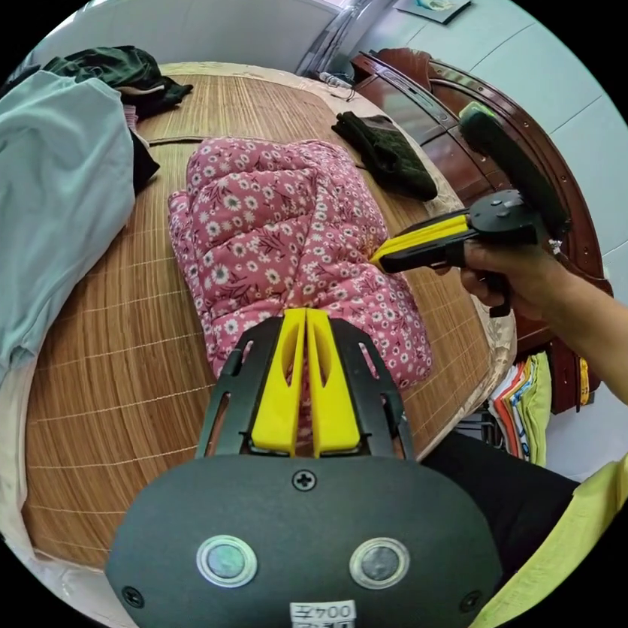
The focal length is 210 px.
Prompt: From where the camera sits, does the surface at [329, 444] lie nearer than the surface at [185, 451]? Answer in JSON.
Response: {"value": true}

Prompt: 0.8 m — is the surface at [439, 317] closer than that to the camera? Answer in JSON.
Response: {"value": true}

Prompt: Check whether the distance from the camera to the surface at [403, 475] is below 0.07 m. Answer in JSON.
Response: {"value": true}

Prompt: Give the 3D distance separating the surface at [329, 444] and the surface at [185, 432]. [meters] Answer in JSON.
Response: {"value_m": 0.224}

